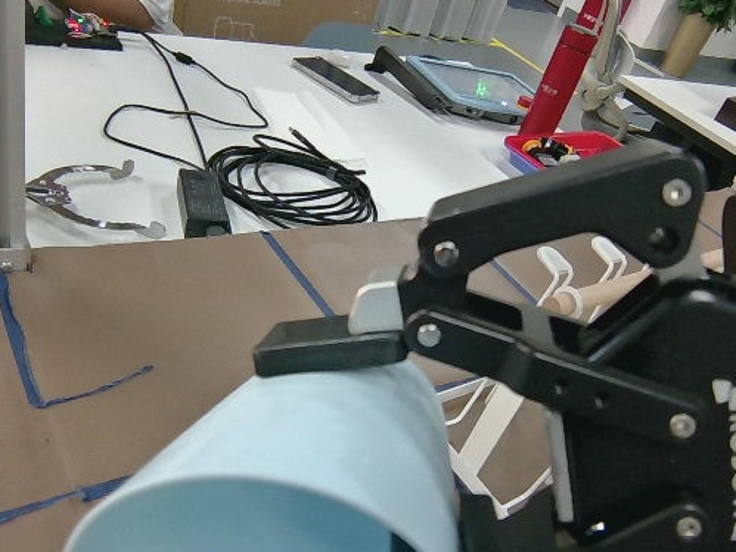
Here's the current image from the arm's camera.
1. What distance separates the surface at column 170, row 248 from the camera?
61.6 cm or so.
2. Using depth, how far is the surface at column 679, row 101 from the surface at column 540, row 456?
Approximately 180.4 cm.
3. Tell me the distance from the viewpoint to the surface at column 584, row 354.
Approximately 15.4 cm.
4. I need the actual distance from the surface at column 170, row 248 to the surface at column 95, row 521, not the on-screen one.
It comes to 49.5 cm.
